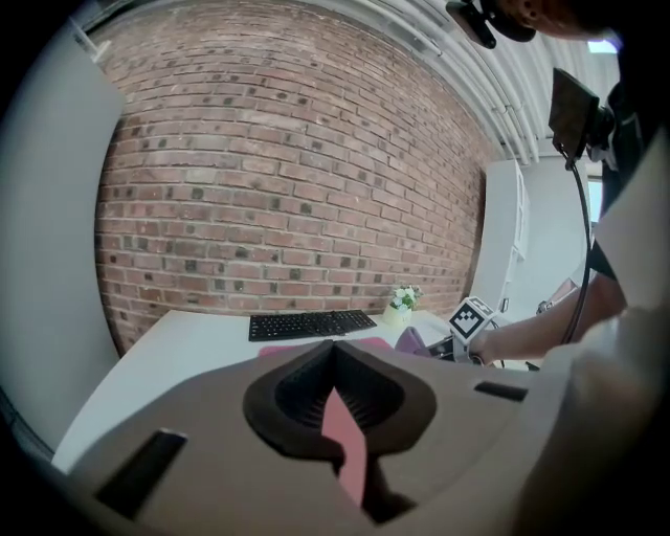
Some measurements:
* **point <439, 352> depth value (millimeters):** 274
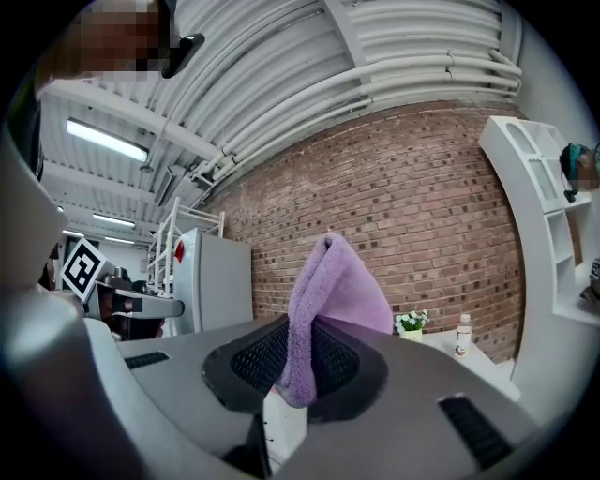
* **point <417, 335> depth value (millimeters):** 525
